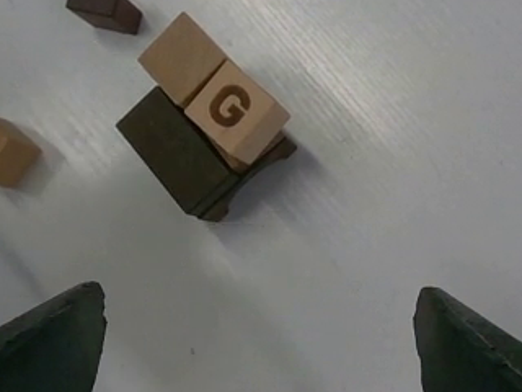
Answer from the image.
distance camera to the dark block at <101, 7> ... 13.2 inches
distance camera to the light tan block at <181, 59> ... 10.9 inches
grip width for the light tan block at <181, 59> ... 1.2 inches
